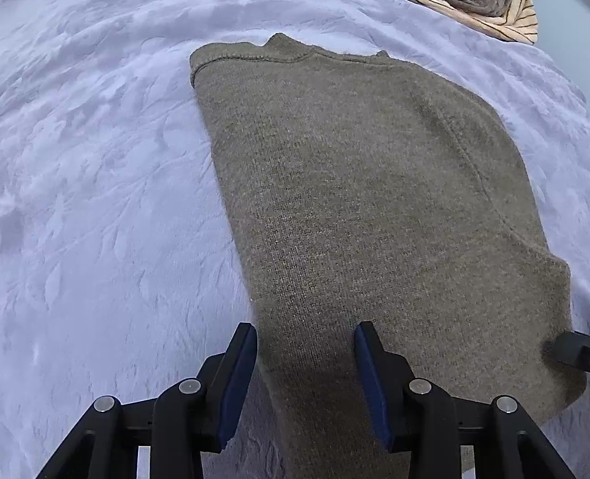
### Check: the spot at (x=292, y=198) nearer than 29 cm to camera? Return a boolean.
true

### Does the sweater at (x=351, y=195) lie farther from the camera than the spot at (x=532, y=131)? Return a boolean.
false

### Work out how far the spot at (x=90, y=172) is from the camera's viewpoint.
0.178 m

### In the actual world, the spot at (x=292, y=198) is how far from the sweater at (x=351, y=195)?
0.030 m

